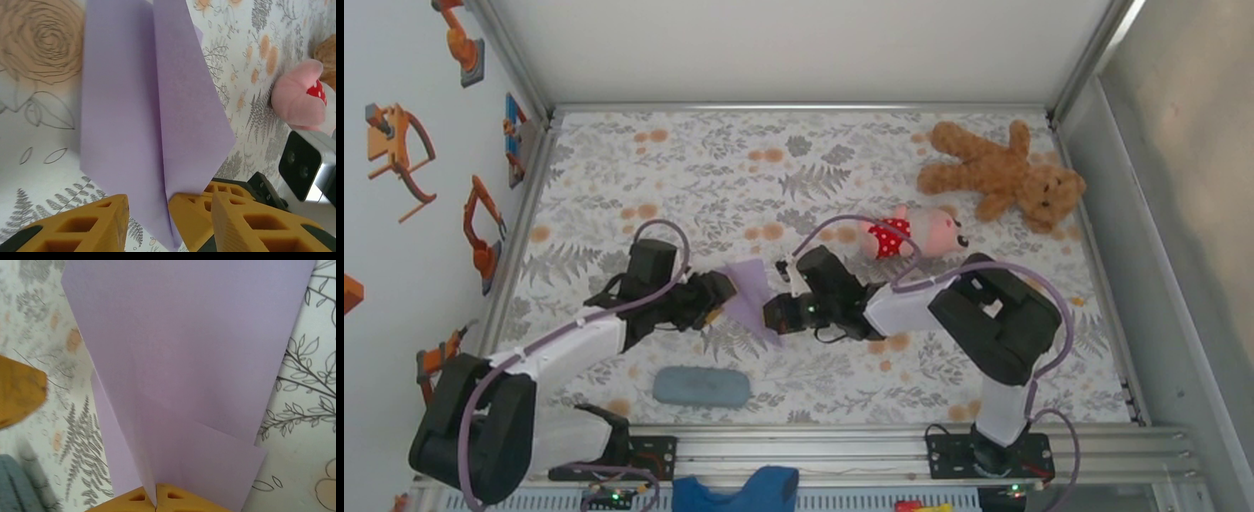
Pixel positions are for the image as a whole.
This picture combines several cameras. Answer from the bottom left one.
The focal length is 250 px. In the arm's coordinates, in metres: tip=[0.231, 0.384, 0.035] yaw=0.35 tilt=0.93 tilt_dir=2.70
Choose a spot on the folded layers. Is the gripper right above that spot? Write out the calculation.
Folded layers: at (191, 353)
Going straight down, the gripper lands at: (180, 491)
Gap right in the image ≈ 0.006 m
Gap up in the image ≈ 0.062 m
Image right, in the arm's axes = (cos(yaw), sin(yaw)) = (cos(0.35), sin(0.35)) = (0.939, 0.343)
Image up, in the arm's axes = (-sin(yaw), cos(yaw)) = (-0.343, 0.939)
Move = gap right × image right + gap up × image up = 0.006 × (0.939, 0.343) + 0.062 × (-0.343, 0.939) = (-0.016, 0.060) m
New position = tip + move = (0.231, 0.384) + (-0.016, 0.060) = (0.215, 0.444) m
Distance to move = √((-0.016)² + 0.060²) = 0.062 m
Lined up (within 0.02 m)? 0.062 ≥ 0.02, so no
